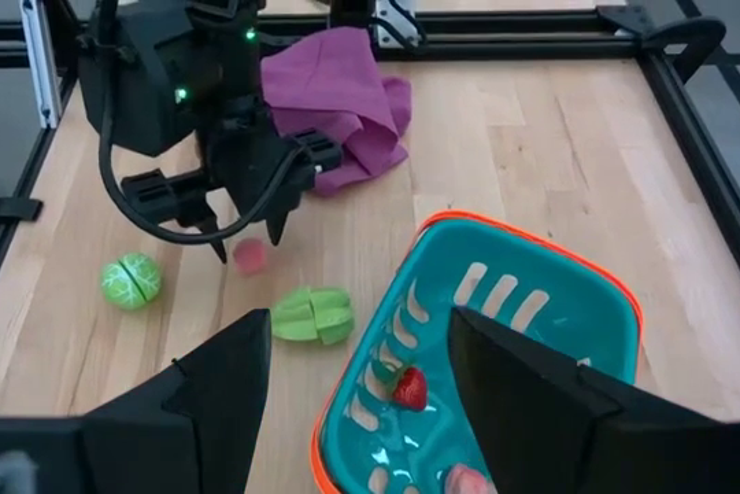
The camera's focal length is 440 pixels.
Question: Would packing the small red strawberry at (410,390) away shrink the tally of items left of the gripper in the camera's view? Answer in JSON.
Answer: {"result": "no"}

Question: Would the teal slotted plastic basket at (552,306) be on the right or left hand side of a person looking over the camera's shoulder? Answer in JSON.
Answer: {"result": "right"}

